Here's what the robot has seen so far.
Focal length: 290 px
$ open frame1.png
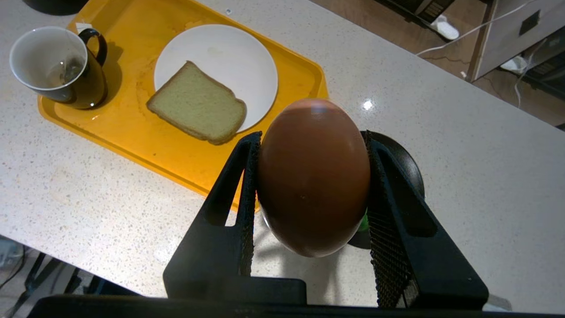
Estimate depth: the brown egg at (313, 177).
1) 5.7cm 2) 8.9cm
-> 2
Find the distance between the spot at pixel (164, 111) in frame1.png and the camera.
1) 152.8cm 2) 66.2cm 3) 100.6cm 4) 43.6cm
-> 4
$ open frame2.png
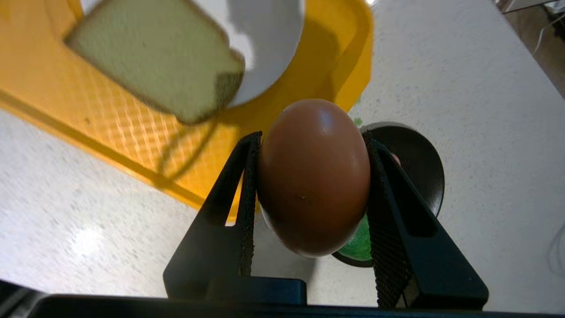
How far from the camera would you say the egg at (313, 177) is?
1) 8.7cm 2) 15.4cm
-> 1
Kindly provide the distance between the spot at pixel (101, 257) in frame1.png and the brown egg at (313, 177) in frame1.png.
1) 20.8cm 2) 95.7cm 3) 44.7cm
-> 3
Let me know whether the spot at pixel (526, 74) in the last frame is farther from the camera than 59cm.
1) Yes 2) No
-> 2
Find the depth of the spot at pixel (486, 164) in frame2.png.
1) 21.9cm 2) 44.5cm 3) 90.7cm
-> 2
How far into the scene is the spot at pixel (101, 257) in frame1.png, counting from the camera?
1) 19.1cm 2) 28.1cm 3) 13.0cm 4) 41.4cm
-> 4
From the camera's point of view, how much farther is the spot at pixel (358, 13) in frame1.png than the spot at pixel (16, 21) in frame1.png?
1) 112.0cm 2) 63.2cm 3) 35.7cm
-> 1
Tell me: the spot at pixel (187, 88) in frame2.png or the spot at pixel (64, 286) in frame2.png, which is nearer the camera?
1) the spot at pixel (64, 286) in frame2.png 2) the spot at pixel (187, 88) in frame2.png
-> 2
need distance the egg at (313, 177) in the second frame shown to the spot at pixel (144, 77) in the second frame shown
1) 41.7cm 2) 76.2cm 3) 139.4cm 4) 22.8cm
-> 4
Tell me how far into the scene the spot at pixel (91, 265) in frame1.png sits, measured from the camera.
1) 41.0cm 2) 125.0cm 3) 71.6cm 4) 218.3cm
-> 1
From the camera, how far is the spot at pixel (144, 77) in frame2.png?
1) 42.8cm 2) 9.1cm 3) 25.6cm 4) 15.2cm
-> 3
